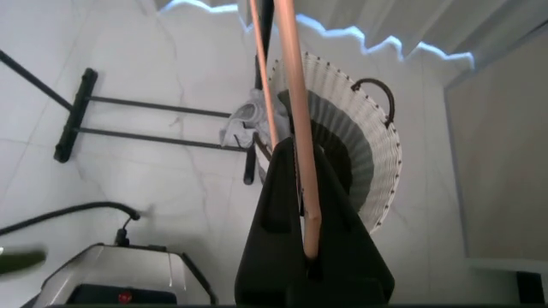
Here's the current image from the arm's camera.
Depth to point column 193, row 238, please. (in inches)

Roughly 40 in.

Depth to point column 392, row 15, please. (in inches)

Roughly 47 in.

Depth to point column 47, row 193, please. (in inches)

Roughly 40 in.

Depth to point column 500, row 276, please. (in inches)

Roughly 43 in.

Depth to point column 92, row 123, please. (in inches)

Roughly 44 in.

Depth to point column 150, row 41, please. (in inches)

Roughly 50 in.

